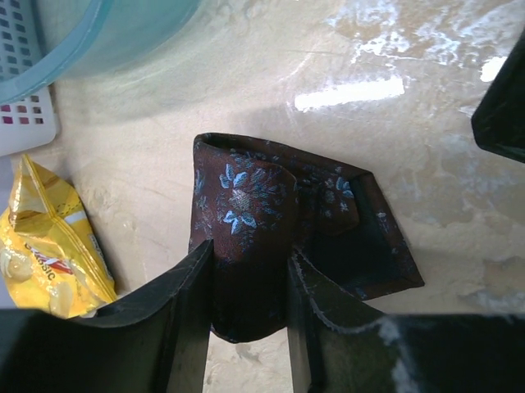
What depth would a depth sensor at the camera report for the fabric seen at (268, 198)? Roughly is fine. Say it as you would aloud.
Answer:
Four inches.
